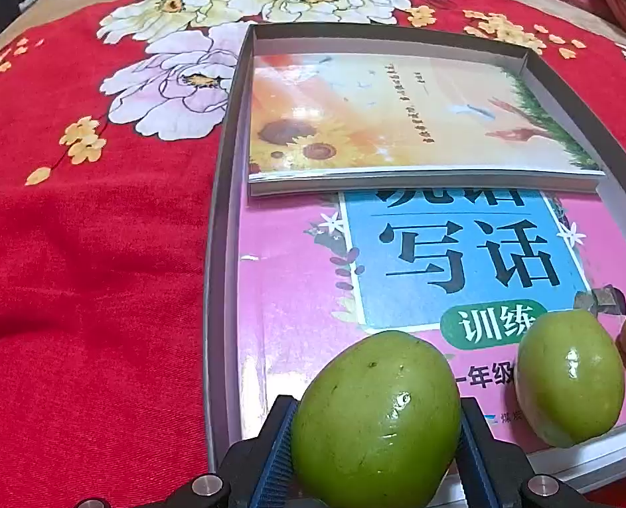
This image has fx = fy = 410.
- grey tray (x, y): (220, 272)
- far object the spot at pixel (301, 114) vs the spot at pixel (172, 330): The spot at pixel (301, 114)
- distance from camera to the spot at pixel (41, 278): 6.7 inches
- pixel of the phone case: Can't see any phone case
